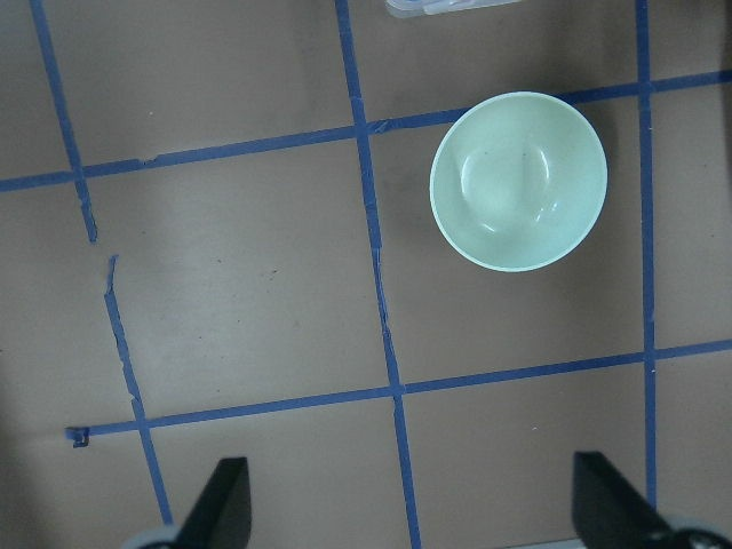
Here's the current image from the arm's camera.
the green bowl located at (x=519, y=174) left or right of hand - right
EE vertical move in image to aim at the green bowl - up
the green bowl z distance from camera - 0.454 m
